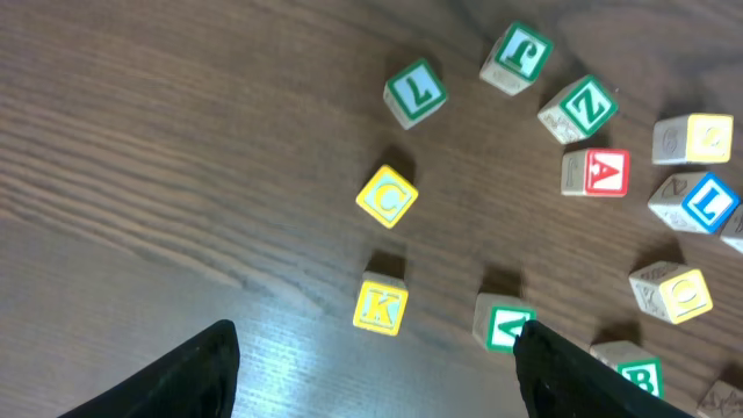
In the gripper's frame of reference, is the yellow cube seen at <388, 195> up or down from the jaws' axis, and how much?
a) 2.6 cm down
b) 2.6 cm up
a) 2.6 cm down
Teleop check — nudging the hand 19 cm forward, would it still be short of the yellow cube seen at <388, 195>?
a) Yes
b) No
b) No
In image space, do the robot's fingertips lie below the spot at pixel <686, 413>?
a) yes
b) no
b) no
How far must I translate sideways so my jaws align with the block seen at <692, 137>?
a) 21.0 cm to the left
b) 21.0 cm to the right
b) 21.0 cm to the right
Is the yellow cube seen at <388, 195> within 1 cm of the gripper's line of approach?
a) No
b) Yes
a) No
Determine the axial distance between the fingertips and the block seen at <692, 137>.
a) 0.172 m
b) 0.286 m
a) 0.172 m
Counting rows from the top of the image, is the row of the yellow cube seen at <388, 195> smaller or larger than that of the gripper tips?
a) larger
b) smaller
b) smaller
